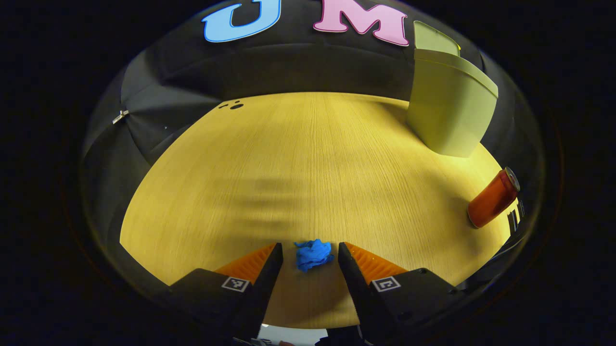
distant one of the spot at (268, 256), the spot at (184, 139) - the spot at (184, 139)
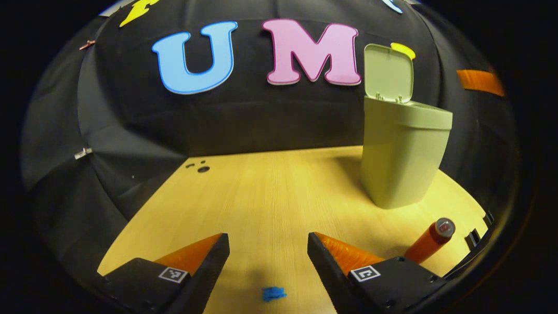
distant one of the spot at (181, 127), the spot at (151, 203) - the spot at (181, 127)
